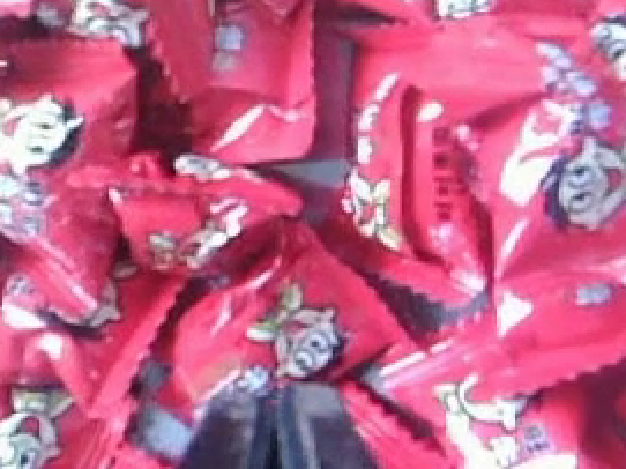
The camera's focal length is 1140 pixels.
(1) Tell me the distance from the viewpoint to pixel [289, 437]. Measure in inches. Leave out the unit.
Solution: 4.1
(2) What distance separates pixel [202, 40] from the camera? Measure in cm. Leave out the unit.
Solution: 16.2
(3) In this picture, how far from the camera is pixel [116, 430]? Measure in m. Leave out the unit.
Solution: 0.181
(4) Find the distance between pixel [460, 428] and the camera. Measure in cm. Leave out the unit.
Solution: 16.6
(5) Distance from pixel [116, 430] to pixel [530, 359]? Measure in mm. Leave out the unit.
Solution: 66
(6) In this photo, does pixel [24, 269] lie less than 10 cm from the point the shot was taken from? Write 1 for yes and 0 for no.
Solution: 0
